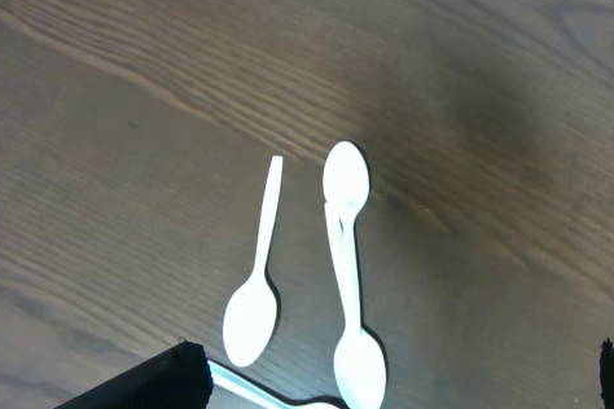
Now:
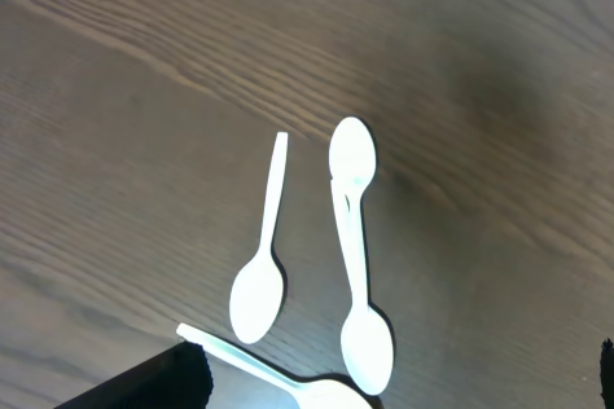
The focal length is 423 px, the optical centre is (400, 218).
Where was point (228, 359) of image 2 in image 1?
[221, 382]
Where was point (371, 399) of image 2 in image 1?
out of view
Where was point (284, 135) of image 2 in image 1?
[279, 158]
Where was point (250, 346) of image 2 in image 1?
[243, 369]
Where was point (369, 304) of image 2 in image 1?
[362, 326]
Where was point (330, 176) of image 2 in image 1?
[324, 199]
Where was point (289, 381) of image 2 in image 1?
[282, 404]
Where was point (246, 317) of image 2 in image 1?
[240, 340]
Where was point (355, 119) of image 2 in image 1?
[349, 144]
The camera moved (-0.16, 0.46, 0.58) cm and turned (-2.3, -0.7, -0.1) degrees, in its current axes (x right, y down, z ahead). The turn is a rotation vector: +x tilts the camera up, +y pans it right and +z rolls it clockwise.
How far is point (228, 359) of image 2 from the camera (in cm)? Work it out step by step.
Same point in image 1: (221, 382)
Lens distortion: small
Without the rotation = (221, 382) rotated by (2.3, 0.7, 0.1) degrees = (229, 362)
Parallax in y = 362 − 359 = 3 px, too small to triangulate
Estimated depth ≈ 31.5 cm
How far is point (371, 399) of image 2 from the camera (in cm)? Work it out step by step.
Same point in image 1: out of view, so can't triangulate
Estimated depth ≈ 31.8 cm
